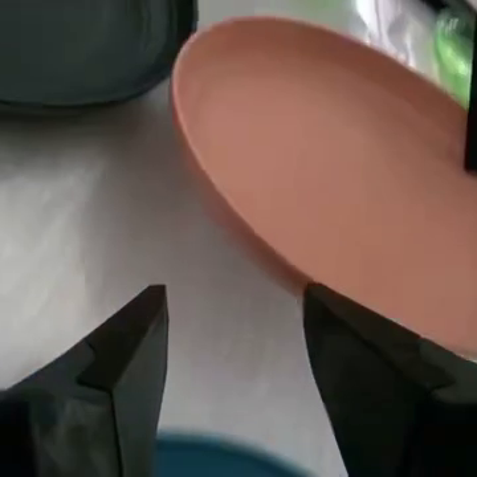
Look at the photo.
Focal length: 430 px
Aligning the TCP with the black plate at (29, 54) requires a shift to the left.
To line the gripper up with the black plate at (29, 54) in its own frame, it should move 8.3 cm left and 6.6 cm up.
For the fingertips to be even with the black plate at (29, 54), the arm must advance 10.9 cm.
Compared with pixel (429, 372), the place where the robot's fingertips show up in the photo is higher.
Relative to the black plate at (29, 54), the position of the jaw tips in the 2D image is lower.
